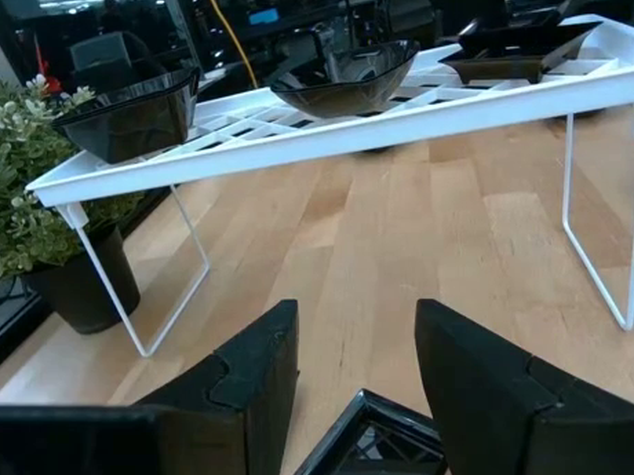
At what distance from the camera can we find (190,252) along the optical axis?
19.13 inches

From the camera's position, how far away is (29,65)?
366.5 centimetres

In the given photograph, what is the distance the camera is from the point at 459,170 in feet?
1.649

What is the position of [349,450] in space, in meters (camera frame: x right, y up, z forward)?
(0.017, -0.110, 0.228)

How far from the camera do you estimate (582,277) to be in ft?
1.006

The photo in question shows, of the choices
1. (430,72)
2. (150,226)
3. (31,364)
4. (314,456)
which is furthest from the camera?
(150,226)

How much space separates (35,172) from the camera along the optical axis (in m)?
0.300

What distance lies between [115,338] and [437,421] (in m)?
0.354

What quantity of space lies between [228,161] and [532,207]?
0.291 metres

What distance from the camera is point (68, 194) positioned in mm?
267

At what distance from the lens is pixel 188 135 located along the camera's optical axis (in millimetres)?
306

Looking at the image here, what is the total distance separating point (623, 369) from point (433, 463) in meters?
0.117

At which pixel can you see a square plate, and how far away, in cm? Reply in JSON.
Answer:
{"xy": [374, 439], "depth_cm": 23.1}

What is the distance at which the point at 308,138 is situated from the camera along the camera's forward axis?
220 millimetres

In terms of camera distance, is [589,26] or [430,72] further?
[430,72]

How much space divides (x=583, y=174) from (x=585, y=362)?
246 millimetres

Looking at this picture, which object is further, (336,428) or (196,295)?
(196,295)

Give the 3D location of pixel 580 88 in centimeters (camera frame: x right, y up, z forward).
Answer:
(11.0, 6.2, 18.6)
